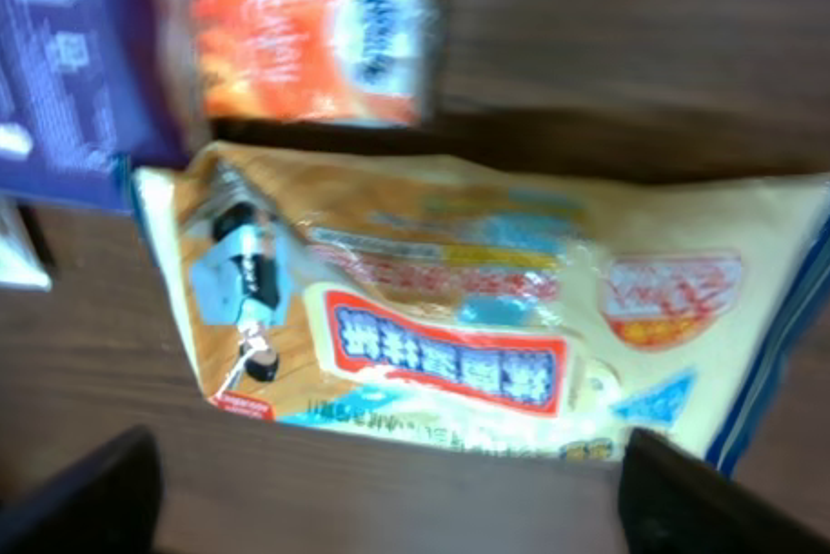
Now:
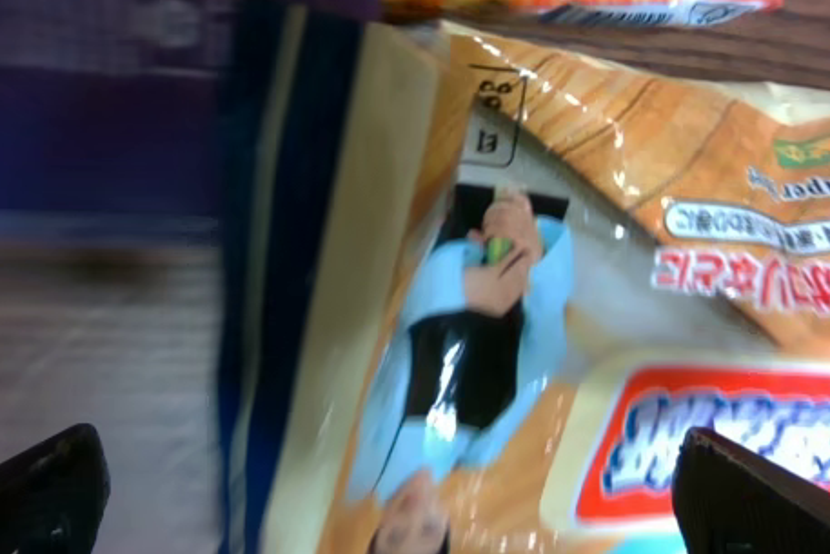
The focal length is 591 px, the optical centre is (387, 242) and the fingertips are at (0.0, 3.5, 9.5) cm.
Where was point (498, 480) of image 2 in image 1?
[290, 334]
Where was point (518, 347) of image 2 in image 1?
[276, 275]
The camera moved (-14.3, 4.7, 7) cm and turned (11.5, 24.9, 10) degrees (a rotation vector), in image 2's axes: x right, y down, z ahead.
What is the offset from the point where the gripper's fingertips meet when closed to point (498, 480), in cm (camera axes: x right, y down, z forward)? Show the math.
Match in image 1: (290, 334)
Lens distortion: small
Without the rotation = (290, 334) rotated by (-11.5, -24.9, -10) degrees = (5, 540)
Shift in x = 5 - 498 = -493 px
Pixels from centre = 5 - 387 = -382 px
Depth = (focal length * move right - pixels from centre * move ahead) / shift = (591 * (-14.3) - (-382) * 7) / (-493) = (-8451.3 - (-2674)) / (-493) = -5777.3 / (-493) = 11.7 cm
Right of the camera = (x - centre x) * depth / focal length = (498 - 387) * 11.7 / 591 = 2.2 cm
Down from the camera = (y - centre y) * depth / focal length = (480 - 242) * 11.7 / 591 = 4.7 cm
From the fingertips = (right, down, depth) - fingertips = (2.2, 4.7, 11.7) - (0.0, 3.5, 9.5) = (2.2, 1.2, 2.2) cm
Between the fingers? no
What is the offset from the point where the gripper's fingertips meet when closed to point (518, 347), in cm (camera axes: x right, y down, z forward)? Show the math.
Match in image 1: (276, 275)
Lens distortion: small
Without the rotation = (276, 275) rotated by (-11.5, -24.9, -10) degrees = (-24, 469)
Shift in x = -24 - 518 = -542 px
Pixels from centre = -24 - 387 = -411 px
Depth = (focal length * move right - pixels from centre * move ahead) / shift = (591 * (-14.3) - (-411) * 7) / (-542) = (-8451.3 - (-2877)) / (-542) = -5574.3 / (-542) = 10.3 cm
Right of the camera = (x - centre x) * depth / focal length = (518 - 387) * 10.3 / 591 = 2.3 cm
Down from the camera = (y - centre y) * depth / focal length = (347 - 242) * 10.3 / 591 = 1.8 cm
From the fingertips = (right, down, depth) - fingertips = (2.3, 1.8, 10.3) - (0.0, 3.5, 9.5) = (2.3, -1.7, 0.8) cm
Between the fingers? maybe
